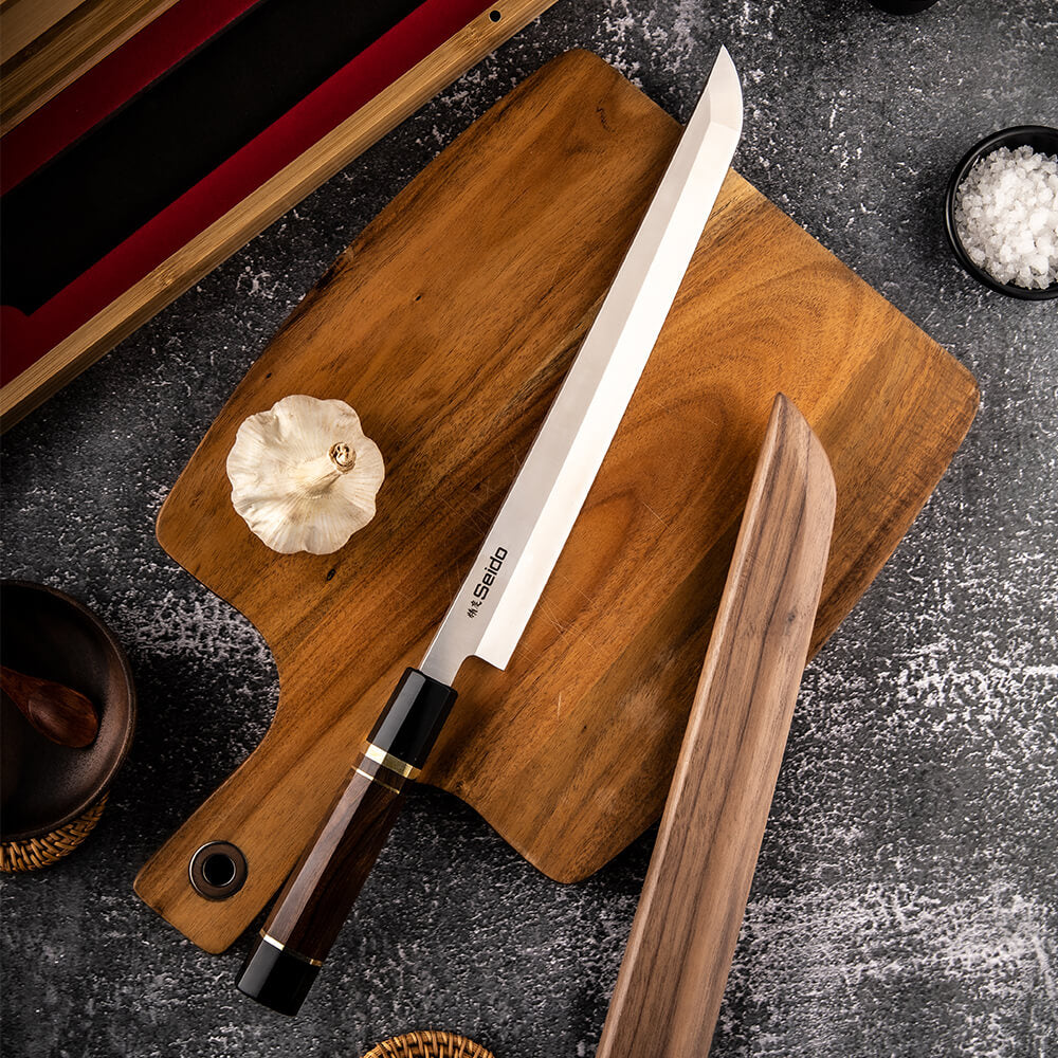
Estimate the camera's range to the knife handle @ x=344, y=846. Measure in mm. 470 mm
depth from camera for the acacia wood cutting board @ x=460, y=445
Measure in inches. 20.0 in
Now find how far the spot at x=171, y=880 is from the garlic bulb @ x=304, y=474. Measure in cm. 17.1 cm
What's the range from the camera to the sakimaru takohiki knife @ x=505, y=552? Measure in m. 0.485 m
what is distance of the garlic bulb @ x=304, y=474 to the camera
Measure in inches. 18.8 in
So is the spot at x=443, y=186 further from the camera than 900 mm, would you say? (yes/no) no
